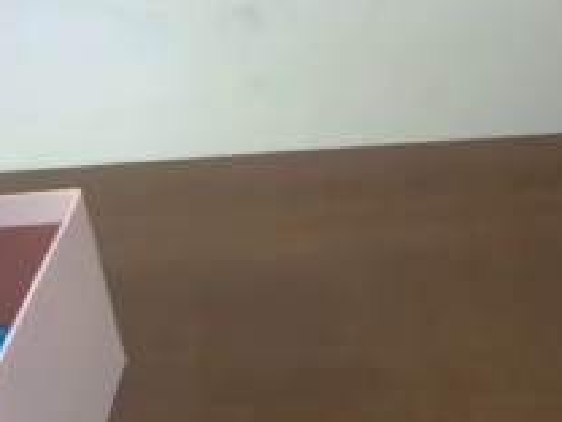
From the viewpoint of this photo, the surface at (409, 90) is 612 mm away.
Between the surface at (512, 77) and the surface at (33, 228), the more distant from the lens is the surface at (512, 77).
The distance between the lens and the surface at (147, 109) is 635 mm.
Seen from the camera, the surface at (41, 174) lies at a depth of 652 mm.
